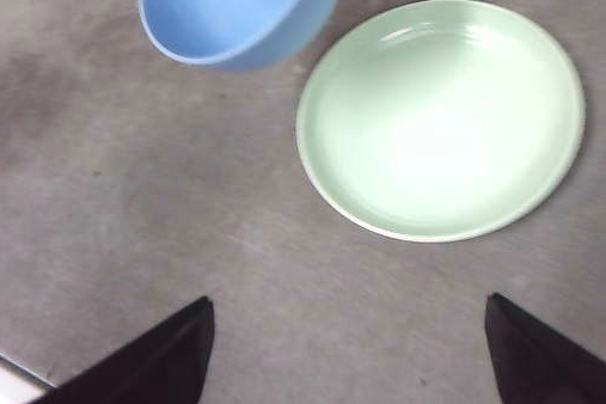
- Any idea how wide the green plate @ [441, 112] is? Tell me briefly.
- Close to 0.202 meters.
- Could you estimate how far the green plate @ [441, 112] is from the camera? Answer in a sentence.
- I'd estimate 0.411 meters.
